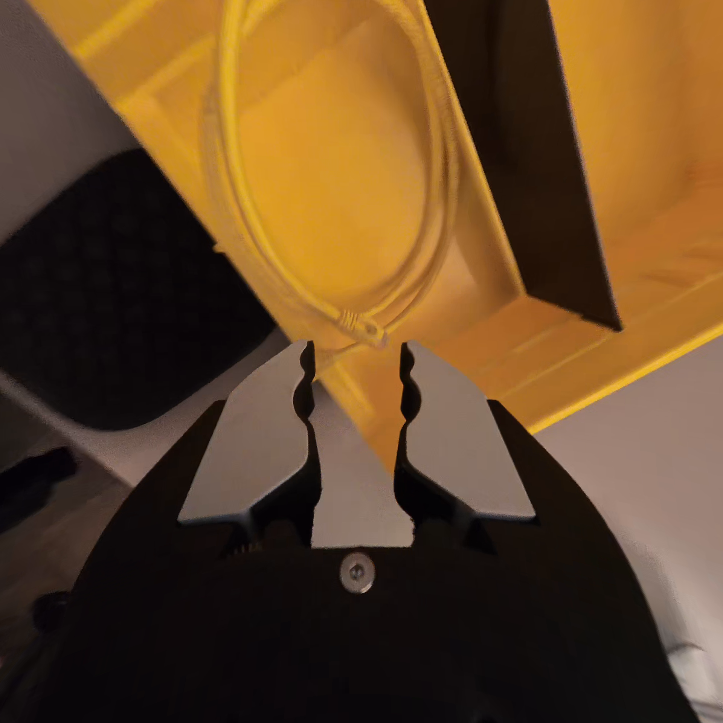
Report the depth value at the spot at (691, 210).
7.6 inches

Report the depth value at the spot at (31, 447).
13.5 inches

Report the depth value at the spot at (113, 522).
2.4 inches

Report the depth value at the spot at (88, 174).
6.2 inches

Report the depth value at the spot at (211, 108).
5.0 inches

